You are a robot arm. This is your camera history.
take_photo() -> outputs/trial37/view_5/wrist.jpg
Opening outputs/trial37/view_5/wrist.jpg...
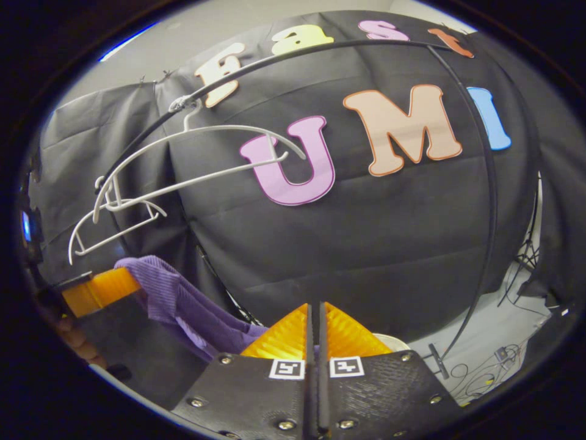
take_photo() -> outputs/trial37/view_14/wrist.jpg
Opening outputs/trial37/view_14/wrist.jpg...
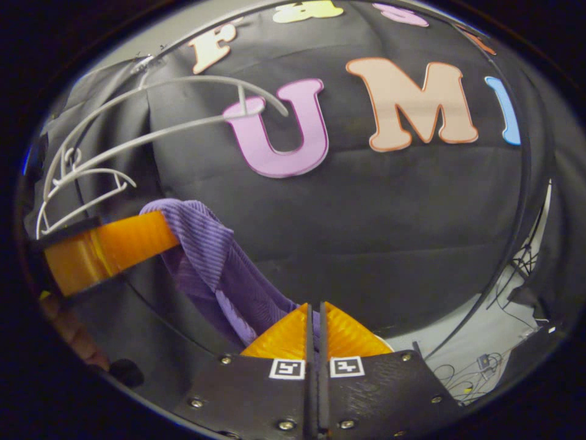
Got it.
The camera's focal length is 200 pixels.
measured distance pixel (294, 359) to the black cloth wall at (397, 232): 21.5 in.
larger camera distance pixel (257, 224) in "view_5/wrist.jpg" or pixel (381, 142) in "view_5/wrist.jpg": Pixel (257, 224) in "view_5/wrist.jpg".
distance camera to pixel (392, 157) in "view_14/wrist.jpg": 16.8 in.
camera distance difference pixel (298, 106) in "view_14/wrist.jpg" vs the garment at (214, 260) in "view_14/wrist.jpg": 11.2 in.
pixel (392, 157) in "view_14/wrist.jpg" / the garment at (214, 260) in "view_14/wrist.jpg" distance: 18.6 in.
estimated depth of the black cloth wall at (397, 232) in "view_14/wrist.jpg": 20.4 in.
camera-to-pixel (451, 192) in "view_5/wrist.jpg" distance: 18.6 in.
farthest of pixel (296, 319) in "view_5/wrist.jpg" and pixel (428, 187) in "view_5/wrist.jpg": Pixel (428, 187) in "view_5/wrist.jpg".
